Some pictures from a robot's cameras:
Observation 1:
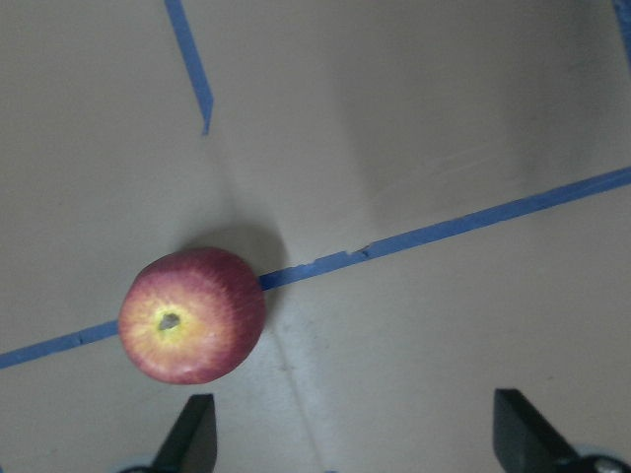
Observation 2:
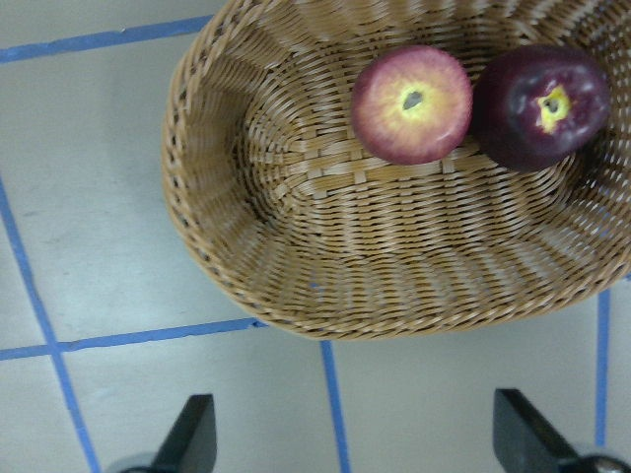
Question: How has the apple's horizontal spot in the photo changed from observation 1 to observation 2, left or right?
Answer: right

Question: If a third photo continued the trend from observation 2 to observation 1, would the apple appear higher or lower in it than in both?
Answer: lower

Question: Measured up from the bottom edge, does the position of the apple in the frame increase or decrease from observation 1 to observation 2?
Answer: increase

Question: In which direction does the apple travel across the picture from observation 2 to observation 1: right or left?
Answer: left

